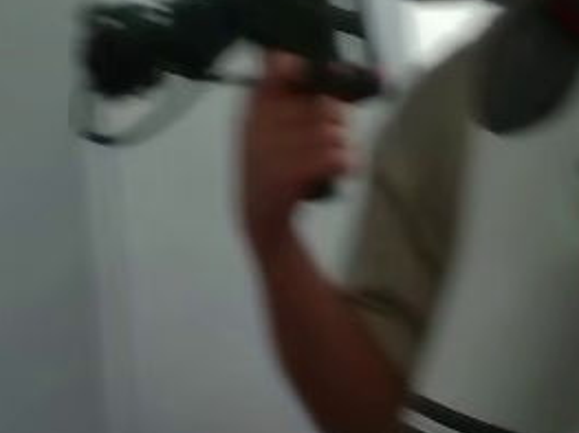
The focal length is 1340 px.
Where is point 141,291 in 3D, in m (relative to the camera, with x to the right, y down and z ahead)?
(-0.148, 0.076, 1.345)

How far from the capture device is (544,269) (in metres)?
0.527

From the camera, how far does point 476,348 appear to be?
1.770ft

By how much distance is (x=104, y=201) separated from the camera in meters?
1.351

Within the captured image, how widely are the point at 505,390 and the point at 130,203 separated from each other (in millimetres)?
865

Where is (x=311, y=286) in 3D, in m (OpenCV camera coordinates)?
(0.014, 0.047, 0.893)

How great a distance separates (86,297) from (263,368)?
19.2cm

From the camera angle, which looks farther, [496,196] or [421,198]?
[421,198]

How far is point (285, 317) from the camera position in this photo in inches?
35.40

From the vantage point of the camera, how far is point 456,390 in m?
0.541

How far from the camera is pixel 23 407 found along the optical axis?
132.6 centimetres

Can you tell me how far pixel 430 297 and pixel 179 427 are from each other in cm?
48.3

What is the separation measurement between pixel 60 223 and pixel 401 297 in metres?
0.515

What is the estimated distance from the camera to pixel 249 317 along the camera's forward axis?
1374mm

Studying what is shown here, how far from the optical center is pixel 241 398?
1356 millimetres

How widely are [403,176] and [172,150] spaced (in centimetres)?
48.9

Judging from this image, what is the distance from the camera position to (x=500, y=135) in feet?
1.815

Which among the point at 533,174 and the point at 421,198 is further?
the point at 421,198

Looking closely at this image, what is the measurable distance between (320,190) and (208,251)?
55.5 centimetres

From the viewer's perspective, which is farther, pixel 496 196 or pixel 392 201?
pixel 392 201

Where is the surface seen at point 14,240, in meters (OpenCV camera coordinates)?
(-0.280, 0.025, 1.351)
